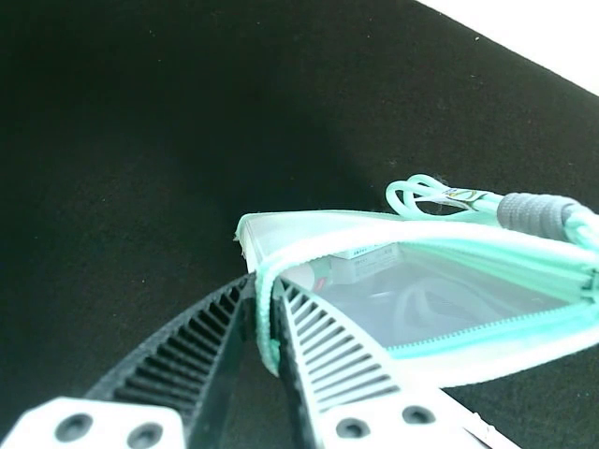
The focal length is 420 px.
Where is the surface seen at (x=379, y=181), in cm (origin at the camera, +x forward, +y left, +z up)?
(28.1, -5.3, 3.2)

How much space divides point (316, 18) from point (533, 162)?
176mm

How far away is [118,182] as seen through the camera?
0.271m

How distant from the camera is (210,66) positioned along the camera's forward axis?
0.920 feet

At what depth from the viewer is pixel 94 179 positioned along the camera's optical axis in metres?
0.270

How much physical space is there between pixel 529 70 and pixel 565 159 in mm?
67

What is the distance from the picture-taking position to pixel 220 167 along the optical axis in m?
0.276

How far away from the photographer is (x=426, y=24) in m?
0.292

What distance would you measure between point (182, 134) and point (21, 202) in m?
0.108

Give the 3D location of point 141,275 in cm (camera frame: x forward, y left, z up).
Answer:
(26.8, 10.0, -2.9)

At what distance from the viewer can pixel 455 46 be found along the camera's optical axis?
29.2 cm

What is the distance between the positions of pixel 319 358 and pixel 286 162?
0.200m

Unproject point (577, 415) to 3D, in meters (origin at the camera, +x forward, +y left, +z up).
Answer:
(0.280, -0.185, -0.124)

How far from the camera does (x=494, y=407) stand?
0.277 metres

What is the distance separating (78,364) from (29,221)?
9.4 cm

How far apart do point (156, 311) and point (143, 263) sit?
3.2cm

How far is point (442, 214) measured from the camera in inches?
11.09

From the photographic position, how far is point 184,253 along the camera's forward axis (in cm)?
27.1
